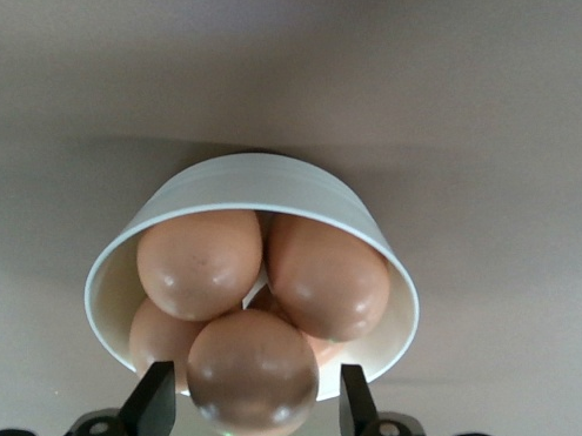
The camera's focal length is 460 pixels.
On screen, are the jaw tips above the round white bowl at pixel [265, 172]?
No.

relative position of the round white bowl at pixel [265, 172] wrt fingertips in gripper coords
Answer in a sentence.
To touch the round white bowl at pixel [265, 172], the robot must shift its gripper 0.1 inches right, 3.0 inches up and 0.3 inches back.

